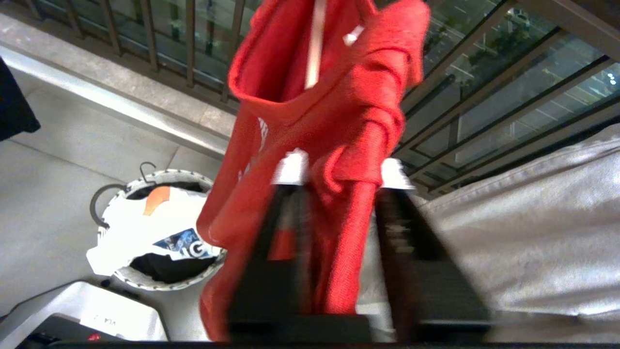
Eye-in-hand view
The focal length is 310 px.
What's the spatial distance between the point at <464, 103> and the white T-shirt at <146, 228>? 1.002 m
What's the spatial distance between the point at <527, 80> and the point at <426, 107>? 0.275 m
What's the spatial distance between the point at <94, 232> and the point at <423, 160>? 1.311 m
What's the spatial distance between the point at <138, 60> and the point at <202, 98>? 0.271 m
Please compare the white T-shirt at <146, 228> and the point at <202, 98> and say which is nearer to the camera. the white T-shirt at <146, 228>
Under 0.5 m from the camera, the point at <138, 60>? Yes or no? no
Which is farther out, the point at <94, 232> or the point at <464, 103>? the point at <94, 232>
What depth would a depth sensor at the camera report for the point at <527, 80>? 0.766 m
